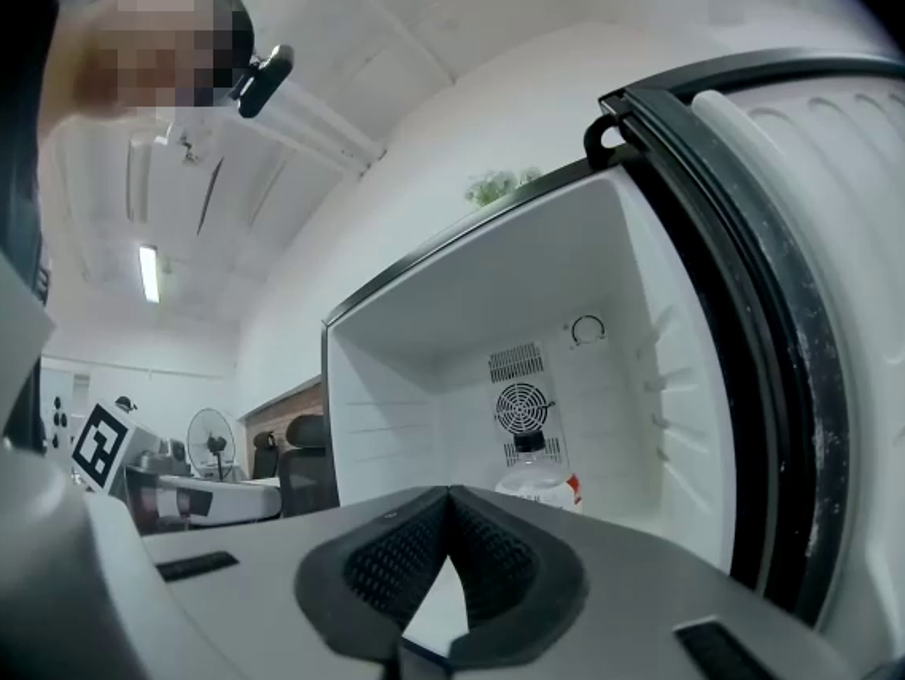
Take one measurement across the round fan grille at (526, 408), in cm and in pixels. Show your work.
Actual size ≈ 8.1 cm
Edge pixels: (497, 408), (547, 408)
Size in the image = 547 - 497 = 50 px
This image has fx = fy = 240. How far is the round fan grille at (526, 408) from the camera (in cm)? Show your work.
Distance from the camera = focal length * actual size / size in the image = 240 * 8.1 / 50 = 38.9 cm
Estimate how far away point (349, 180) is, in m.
1.561
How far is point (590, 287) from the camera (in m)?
0.263
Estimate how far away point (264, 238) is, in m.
2.061
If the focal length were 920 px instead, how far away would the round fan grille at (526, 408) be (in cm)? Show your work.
Distance from the camera = focal length * actual size / size in the image = 920 * 8.1 / 50 = 149.0 cm
